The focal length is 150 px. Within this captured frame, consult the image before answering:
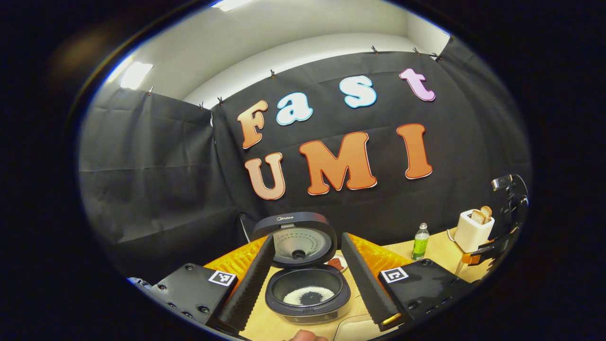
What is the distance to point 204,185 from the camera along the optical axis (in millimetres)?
839

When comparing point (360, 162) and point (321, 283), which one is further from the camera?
point (360, 162)

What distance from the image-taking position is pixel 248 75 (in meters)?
1.054

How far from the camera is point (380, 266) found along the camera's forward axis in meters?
0.075

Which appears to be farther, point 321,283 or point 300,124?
point 300,124

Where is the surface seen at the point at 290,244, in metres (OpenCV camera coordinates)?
(-0.035, 0.226, 0.380)

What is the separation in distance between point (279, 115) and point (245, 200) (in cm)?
70.3

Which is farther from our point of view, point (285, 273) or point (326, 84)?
point (326, 84)

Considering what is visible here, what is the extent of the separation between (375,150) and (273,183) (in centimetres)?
58.4

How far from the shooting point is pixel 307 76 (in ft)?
2.504

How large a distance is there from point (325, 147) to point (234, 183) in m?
0.724

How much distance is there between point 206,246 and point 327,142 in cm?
97.7

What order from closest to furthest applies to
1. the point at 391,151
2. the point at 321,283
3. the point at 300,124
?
1. the point at 321,283
2. the point at 391,151
3. the point at 300,124

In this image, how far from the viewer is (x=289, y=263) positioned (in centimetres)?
40.0

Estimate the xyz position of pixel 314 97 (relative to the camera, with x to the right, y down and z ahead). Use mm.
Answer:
(62, -475, 746)

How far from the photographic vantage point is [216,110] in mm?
1055

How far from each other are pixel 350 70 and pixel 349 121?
396mm

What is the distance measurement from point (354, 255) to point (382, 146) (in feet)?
2.129

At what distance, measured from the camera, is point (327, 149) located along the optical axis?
2.339 ft

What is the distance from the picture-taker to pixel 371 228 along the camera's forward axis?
0.670 m

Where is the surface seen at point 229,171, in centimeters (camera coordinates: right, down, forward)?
(-53.8, -1.5, 102.4)

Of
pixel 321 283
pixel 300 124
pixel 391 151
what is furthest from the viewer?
pixel 300 124

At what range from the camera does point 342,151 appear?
68.8 centimetres
